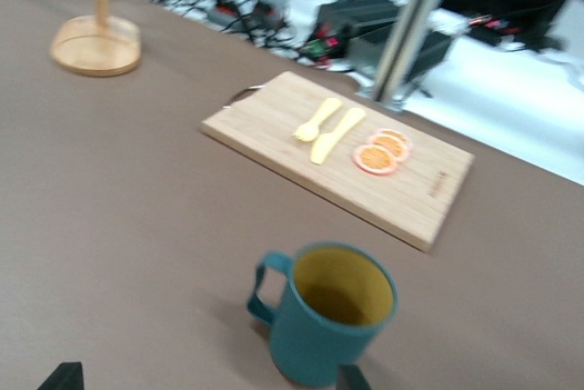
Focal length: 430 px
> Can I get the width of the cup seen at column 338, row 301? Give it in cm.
10.4 centimetres
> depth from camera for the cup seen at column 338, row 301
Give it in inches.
14.5 inches
